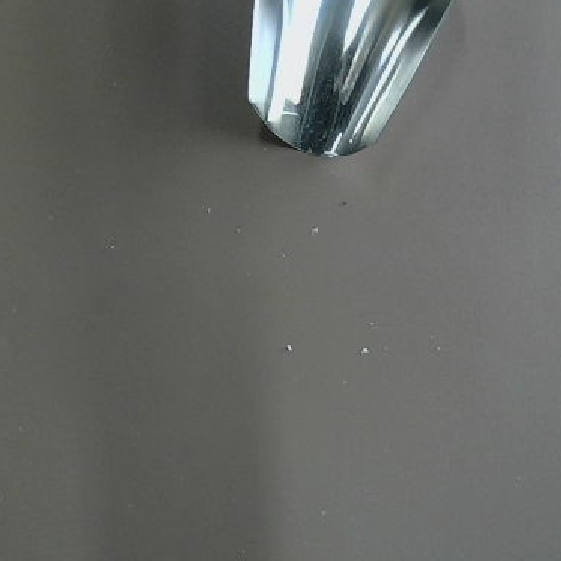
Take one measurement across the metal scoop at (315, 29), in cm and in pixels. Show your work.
Actual span ≈ 8.8 cm
Edges: (251, 26), (433, 37)
Span in pixels = sqrt((433 - 251)^2 + (37 - 26)^2) = 182 px
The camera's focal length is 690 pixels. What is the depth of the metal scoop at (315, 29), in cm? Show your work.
Distance from the camera = focal length * actual span / span in pixels = 690 * 8.8 / 182 = 33.4 cm
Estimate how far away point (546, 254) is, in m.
0.360
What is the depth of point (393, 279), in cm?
36.1
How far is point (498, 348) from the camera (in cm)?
36.0
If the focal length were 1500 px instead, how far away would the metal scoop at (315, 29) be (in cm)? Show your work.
Distance from the camera = focal length * actual span / span in pixels = 1500 * 8.8 / 182 = 72.5 cm
